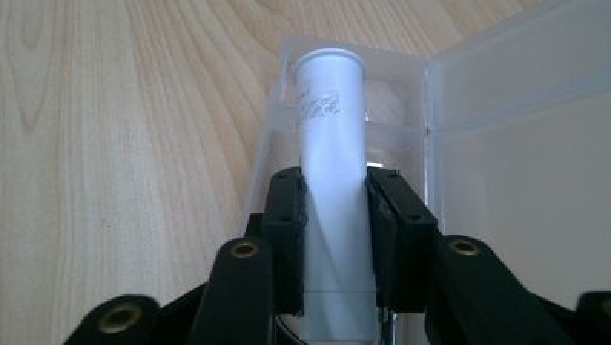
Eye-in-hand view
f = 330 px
Under 10 centimetres from the camera, the surface at (220,105)?
(A) No
(B) Yes
A
Under 10 centimetres from the camera, the surface at (429,39)?
(A) No
(B) Yes
A
Under 10 centimetres from the camera, the surface at (165,63)?
(A) Yes
(B) No
B
Under 30 centimetres from the camera, the surface at (14,86)?
(A) No
(B) Yes
B
Under 44 centimetres from the camera, the surface at (238,11)?
(A) No
(B) Yes
B
Under 7 centimetres from the camera, the surface at (57,307)?
(A) Yes
(B) No
B
Any idea how far the surface at (220,105) is from the surface at (238,11)?
(A) 12.4 centimetres
(B) 6.3 centimetres
B
How far does the camera sit from the surface at (447,32)?
(A) 37.2 centimetres
(B) 69.7 centimetres
(C) 130.5 centimetres
(D) 19.9 centimetres
D
